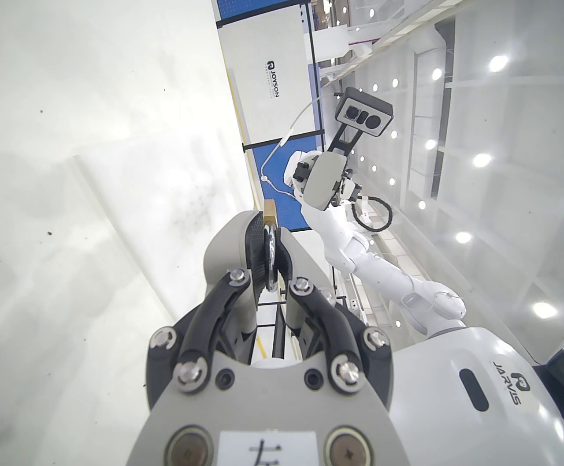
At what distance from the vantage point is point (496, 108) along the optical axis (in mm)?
3545

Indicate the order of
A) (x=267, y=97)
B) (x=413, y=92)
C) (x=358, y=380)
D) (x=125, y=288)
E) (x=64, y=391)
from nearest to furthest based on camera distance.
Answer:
(x=358, y=380), (x=64, y=391), (x=125, y=288), (x=267, y=97), (x=413, y=92)

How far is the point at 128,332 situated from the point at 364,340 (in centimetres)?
20.1

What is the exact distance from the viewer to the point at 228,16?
7.225ft

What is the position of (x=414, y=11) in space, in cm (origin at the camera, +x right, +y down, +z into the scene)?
(321.9, -506.3, 427.9)

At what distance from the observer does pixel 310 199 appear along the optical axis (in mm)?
230

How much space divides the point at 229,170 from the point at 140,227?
1.035 ft

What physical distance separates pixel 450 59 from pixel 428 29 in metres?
1.022

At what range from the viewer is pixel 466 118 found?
13.660ft

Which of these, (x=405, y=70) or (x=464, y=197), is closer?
(x=464, y=197)

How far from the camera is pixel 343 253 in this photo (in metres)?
0.533

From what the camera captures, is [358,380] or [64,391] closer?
[358,380]

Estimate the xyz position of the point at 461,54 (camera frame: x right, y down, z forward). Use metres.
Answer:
(3.885, -3.687, 3.882)

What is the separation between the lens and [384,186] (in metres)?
6.794

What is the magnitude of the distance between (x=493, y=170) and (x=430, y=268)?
2.687 m

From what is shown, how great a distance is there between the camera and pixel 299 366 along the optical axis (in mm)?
63

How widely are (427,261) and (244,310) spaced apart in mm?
6873

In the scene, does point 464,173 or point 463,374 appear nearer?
point 463,374

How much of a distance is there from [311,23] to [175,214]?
2959 millimetres

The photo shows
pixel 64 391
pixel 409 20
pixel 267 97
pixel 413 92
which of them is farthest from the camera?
pixel 413 92

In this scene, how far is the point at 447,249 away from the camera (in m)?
5.199

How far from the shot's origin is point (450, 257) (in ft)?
16.960

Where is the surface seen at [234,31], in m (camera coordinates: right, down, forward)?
(-0.460, -2.289, 2.273)
